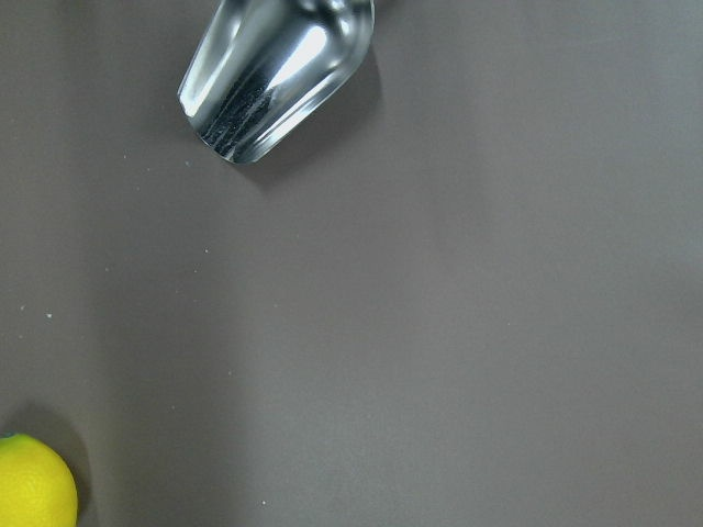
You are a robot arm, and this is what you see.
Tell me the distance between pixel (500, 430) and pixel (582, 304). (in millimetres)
~105 millimetres.
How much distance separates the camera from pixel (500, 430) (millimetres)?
~353 millimetres.
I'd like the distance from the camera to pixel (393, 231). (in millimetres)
~353 millimetres.
